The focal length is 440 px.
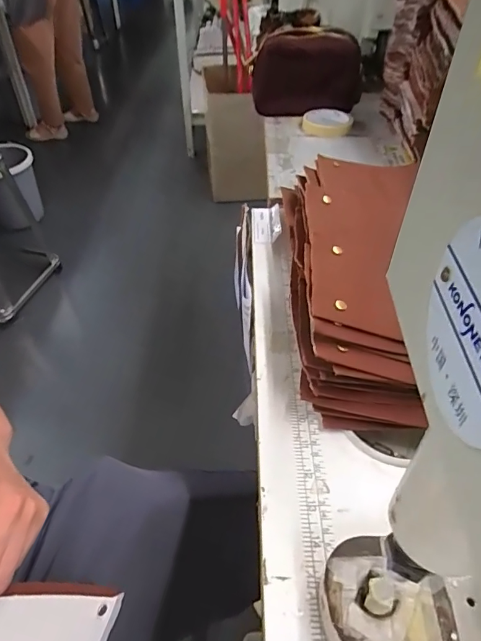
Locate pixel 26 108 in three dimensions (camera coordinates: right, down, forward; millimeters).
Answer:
(-1050, -1038, 2142)

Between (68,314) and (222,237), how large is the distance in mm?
785

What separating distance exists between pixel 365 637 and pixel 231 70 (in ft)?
5.851

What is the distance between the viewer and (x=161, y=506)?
480 mm

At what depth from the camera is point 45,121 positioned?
209.3 cm

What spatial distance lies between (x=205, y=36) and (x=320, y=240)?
246.3 centimetres

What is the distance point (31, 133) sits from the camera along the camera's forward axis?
83.38 inches

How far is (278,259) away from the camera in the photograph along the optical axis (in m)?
0.549

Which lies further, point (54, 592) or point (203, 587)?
point (203, 587)

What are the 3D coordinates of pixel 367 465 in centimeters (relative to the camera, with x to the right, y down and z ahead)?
(10.4, 11.8, 35.7)

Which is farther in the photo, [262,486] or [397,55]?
[397,55]

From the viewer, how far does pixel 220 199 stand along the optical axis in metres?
1.863

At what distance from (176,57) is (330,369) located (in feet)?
6.986

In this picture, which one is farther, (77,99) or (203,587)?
(77,99)

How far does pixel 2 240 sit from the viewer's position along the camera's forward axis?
152.8cm

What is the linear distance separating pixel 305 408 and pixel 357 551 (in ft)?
0.431

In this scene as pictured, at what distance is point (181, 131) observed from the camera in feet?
6.893

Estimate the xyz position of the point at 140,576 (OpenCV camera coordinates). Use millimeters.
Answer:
(-107, 274, 467)

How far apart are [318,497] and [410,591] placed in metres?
0.090

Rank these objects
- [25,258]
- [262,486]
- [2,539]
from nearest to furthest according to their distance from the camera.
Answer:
[2,539], [262,486], [25,258]

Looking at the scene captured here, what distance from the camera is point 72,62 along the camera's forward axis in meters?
2.003

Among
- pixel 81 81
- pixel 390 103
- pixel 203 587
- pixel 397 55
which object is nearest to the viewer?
pixel 203 587

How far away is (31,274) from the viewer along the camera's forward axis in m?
1.546
